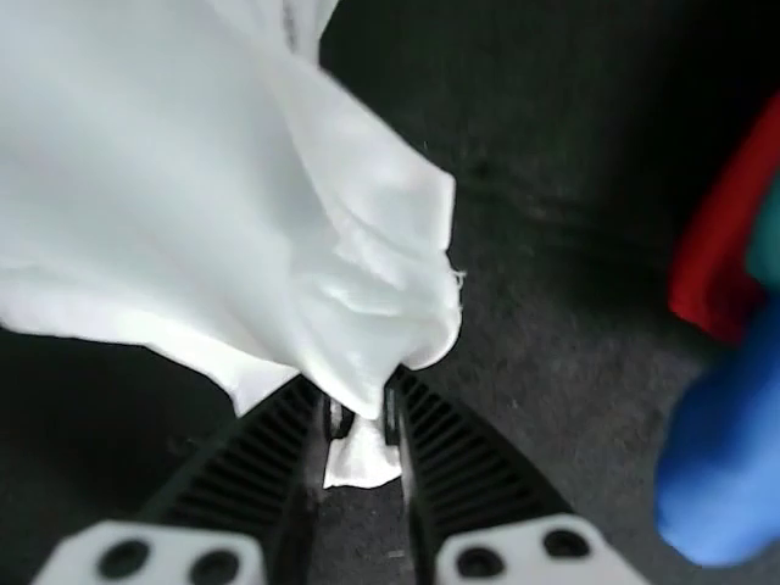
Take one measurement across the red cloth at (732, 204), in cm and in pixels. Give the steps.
Actual size ≈ 5.4 cm
Edges: (704, 330), (750, 127)
Size in pixels = √((750 − 704)² + (330 − 127)²) = 208 px
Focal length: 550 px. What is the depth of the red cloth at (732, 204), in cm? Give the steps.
Distance = focal length × actual size / size in pixels = 550 × 5.4 / 208 = 14.3 cm
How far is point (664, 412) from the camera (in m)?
0.19
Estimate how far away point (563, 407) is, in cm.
19.7
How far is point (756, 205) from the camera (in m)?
0.14
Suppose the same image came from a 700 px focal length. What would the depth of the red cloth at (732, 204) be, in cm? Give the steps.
Distance = focal length × actual size / size in pixels = 700 × 5.4 / 208 = 18.2 cm
